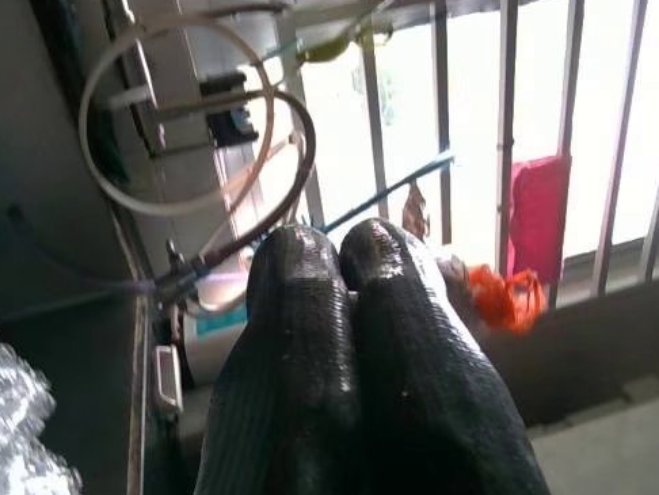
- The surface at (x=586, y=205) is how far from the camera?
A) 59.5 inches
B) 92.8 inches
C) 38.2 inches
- C) 38.2 inches
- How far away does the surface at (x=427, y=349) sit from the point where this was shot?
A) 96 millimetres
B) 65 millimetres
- B) 65 millimetres
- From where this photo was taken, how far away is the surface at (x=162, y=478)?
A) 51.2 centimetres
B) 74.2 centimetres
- A) 51.2 centimetres
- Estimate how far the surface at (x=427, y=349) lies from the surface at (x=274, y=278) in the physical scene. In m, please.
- 0.024 metres
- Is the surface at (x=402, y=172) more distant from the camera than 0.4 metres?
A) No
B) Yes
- B) Yes
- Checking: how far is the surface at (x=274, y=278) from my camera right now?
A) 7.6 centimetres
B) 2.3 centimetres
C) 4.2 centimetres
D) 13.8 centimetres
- A) 7.6 centimetres
